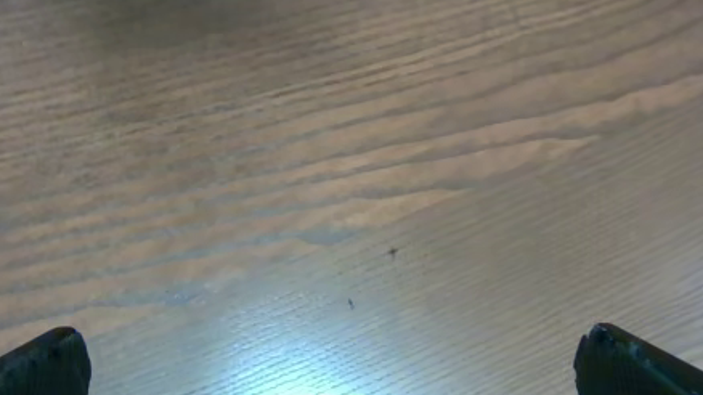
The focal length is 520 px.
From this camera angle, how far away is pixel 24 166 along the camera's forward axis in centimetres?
26.0

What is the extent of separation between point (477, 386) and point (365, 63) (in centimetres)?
20.4

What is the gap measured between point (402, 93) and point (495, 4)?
0.294ft

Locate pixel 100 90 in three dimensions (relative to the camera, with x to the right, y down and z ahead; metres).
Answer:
(-0.134, -0.057, 0.270)

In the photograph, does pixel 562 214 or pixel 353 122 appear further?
pixel 562 214

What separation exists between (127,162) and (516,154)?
231 millimetres

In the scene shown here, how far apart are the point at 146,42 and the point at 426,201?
18.3cm

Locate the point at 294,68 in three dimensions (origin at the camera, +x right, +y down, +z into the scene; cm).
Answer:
(-3.3, -7.5, 29.8)

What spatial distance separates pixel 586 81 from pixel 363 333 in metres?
0.22

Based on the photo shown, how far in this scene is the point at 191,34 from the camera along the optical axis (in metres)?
0.28

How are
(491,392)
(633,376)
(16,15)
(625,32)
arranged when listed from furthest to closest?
1. (625,32)
2. (491,392)
3. (16,15)
4. (633,376)

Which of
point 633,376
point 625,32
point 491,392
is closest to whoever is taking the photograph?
point 633,376

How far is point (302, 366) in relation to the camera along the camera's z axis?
0.29 m

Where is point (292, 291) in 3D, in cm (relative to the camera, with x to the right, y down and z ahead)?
(-3.3, 5.2, 29.3)

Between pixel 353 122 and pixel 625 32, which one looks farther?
pixel 625 32

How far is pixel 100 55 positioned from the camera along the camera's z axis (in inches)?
10.66

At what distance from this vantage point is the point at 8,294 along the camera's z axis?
0.844 feet

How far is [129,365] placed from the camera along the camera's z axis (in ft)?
0.89

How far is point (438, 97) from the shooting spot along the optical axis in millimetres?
320

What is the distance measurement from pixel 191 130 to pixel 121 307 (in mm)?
100

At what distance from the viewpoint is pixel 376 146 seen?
309 mm

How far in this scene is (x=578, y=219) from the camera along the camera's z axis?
0.34 metres

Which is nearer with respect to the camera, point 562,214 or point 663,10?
point 562,214
